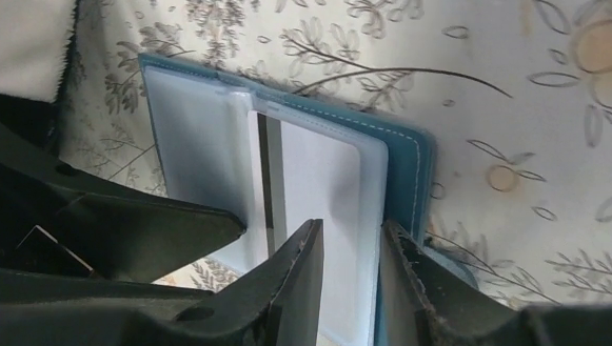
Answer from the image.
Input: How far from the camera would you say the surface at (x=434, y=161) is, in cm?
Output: 13.6 cm.
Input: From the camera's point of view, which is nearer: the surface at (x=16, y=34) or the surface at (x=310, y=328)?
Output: The surface at (x=310, y=328).
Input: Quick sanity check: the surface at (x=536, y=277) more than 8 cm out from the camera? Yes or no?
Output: Yes.
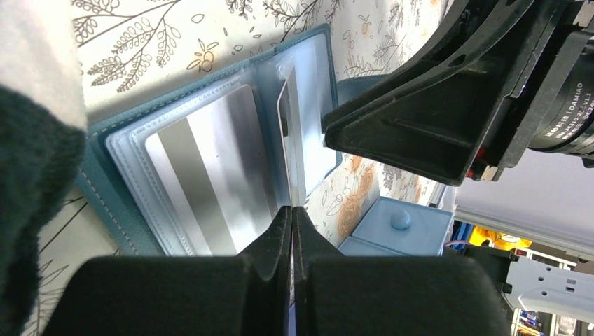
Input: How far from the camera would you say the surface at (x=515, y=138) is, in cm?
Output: 15.4 cm.
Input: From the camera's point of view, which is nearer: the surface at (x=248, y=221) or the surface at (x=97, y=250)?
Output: The surface at (x=97, y=250).
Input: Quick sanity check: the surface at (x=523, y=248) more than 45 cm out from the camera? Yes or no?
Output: Yes.
